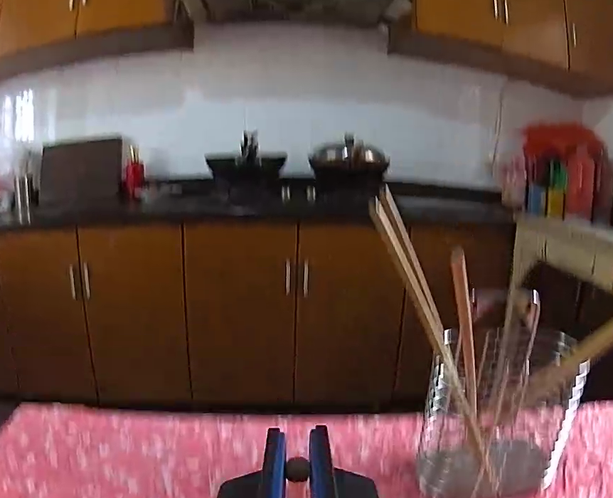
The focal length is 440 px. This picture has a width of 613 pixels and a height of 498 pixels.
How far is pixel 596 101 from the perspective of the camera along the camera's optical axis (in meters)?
1.811

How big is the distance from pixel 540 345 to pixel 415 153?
1679 mm

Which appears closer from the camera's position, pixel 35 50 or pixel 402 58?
pixel 35 50

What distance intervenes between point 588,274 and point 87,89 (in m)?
2.050

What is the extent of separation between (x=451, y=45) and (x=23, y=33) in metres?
1.704

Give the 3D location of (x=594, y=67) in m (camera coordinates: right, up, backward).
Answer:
(1.278, 0.891, -1.553)

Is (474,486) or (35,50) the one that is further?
(35,50)

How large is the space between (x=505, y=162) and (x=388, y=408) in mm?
1295

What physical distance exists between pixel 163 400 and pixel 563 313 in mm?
1502

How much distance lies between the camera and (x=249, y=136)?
1541 millimetres

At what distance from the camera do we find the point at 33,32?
4.425 ft

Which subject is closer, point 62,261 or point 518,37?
point 62,261

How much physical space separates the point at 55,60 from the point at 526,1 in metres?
1.995

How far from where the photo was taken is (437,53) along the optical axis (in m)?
1.729

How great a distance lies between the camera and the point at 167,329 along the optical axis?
1.404m

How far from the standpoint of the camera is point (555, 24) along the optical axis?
4.946 ft

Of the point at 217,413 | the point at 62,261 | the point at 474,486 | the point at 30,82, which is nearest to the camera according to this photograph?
the point at 474,486

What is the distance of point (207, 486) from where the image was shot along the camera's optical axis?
0.320m

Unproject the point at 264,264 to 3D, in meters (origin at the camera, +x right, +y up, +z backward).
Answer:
(-0.132, -0.047, -1.394)

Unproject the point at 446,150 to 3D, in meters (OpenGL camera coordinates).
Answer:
(0.642, 0.473, -1.934)

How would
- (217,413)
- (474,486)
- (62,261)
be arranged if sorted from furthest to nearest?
(217,413), (62,261), (474,486)

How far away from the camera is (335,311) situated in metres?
1.442

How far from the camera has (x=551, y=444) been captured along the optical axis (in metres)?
0.311
